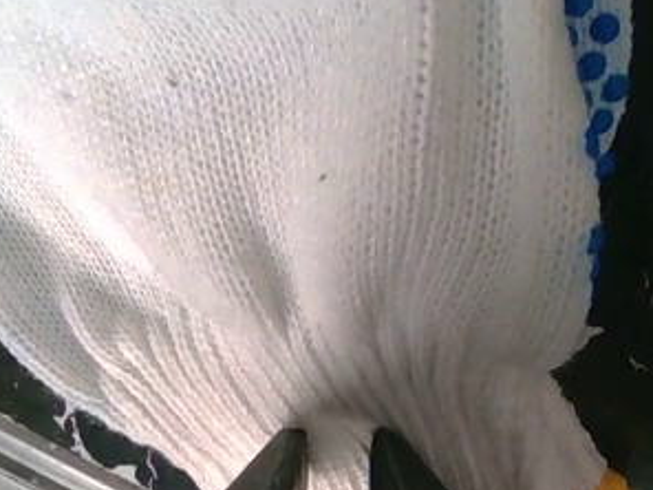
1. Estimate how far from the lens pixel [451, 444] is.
Roughly 5.1 in.
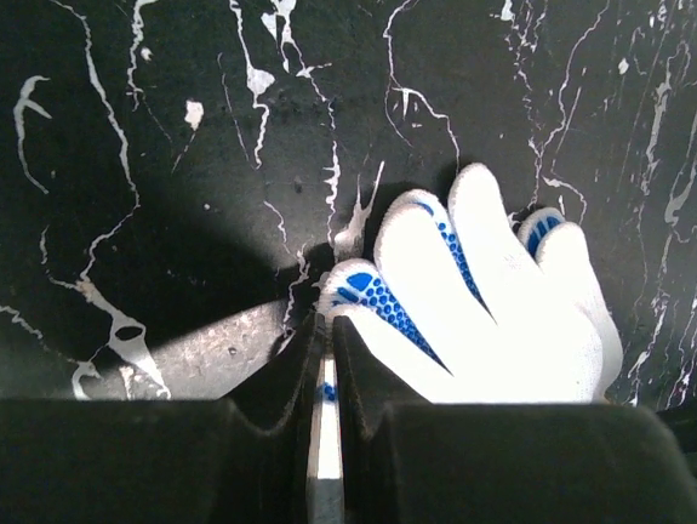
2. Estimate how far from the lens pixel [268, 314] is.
Roughly 6.3 in.
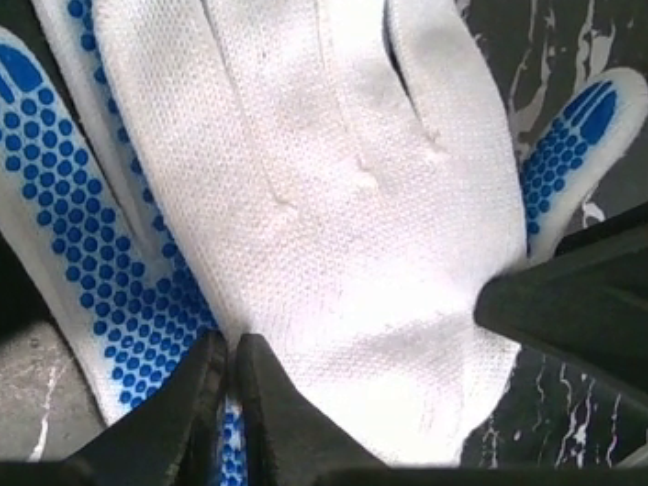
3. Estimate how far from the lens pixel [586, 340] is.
Roughly 7.9 in.
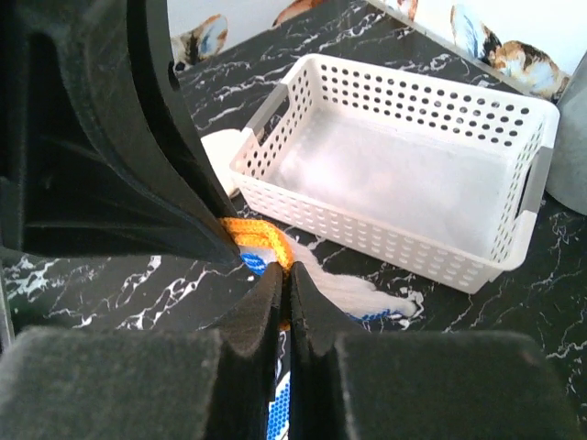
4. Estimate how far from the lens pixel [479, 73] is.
Roughly 20.5 in.
